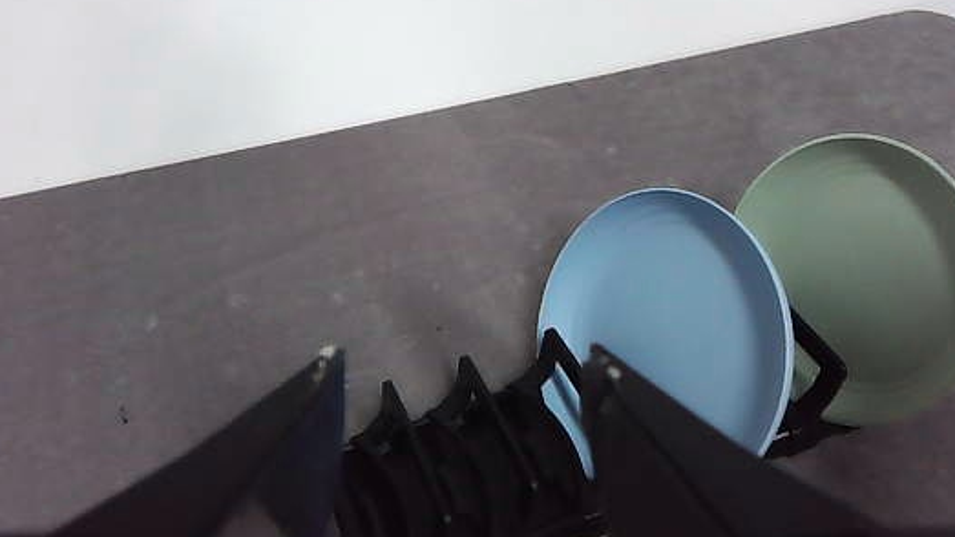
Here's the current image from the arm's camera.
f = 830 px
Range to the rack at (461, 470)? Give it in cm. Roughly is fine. 54
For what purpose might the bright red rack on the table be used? The rack is black rather than red, and it appears suited to holding dishes upright.
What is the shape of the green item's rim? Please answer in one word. Round
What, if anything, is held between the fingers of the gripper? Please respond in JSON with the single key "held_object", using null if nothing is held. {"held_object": null}
